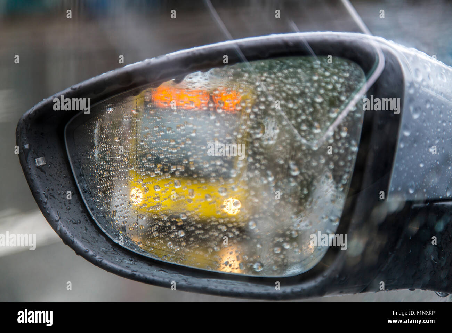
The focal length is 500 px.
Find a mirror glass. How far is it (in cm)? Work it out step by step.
Pixel: (226, 165)
Edge pixels: (79, 187), (357, 140)
Apparent size = √((357 - 79)² + (187 - 140)²) = 282 px
Physical size ≈ 16.5 cm
Distance from the camera = focal length × physical size / apparent size = 500 × 16.5 / 282 = 29.3 cm
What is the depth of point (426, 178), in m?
0.235
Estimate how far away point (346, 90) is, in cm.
25.1
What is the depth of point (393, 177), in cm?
22.1
